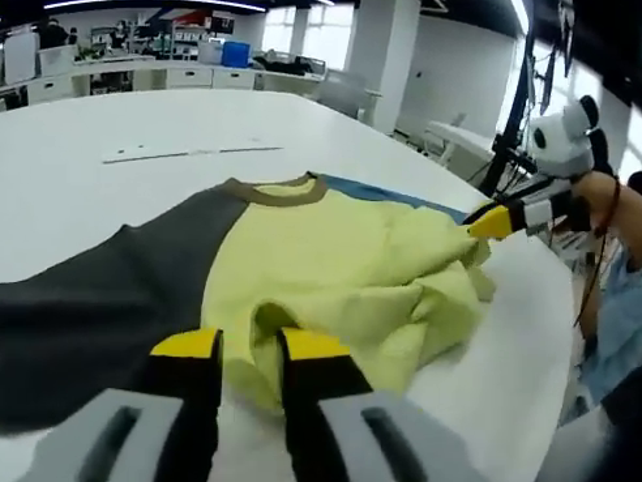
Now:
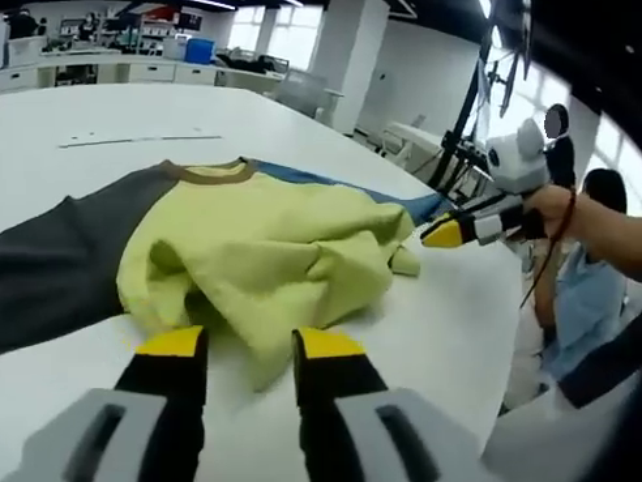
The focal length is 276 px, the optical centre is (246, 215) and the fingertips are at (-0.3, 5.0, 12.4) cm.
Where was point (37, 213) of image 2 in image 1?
[89, 246]
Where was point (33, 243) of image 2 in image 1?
[88, 284]
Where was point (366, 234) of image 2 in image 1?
[456, 265]
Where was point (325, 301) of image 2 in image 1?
[424, 343]
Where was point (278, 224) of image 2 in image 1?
[365, 253]
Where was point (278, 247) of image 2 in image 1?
[375, 285]
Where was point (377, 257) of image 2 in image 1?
[470, 292]
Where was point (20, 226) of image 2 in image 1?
[70, 262]
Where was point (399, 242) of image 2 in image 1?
[478, 265]
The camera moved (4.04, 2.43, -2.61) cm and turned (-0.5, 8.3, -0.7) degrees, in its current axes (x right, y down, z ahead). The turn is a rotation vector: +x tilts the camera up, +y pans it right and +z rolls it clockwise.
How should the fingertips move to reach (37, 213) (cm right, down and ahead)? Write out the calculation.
In image 1: (89, 246)
Lens distortion: too large to triangulate
Estimated depth ~ 22.2 cm
Right of the camera ~ -21.4 cm
Down from the camera ~ -0.2 cm
Offset = (right, down, depth) - fingertips = (-21.4, -0.2, 22.2) - (-0.3, 5.0, 12.4) = (-21.1, -5.2, 9.8) cm
Between the fingers? no
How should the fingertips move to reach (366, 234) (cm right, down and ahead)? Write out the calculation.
In image 1: (456, 265)
Lens distortion: too large to triangulate
Estimated depth ~ 22.1 cm
Right of the camera ~ 10.2 cm
Down from the camera ~ 1.7 cm
Offset = (right, down, depth) - fingertips = (10.2, 1.7, 22.1) - (-0.3, 5.0, 12.4) = (10.5, -3.3, 9.7) cm
Between the fingers? no
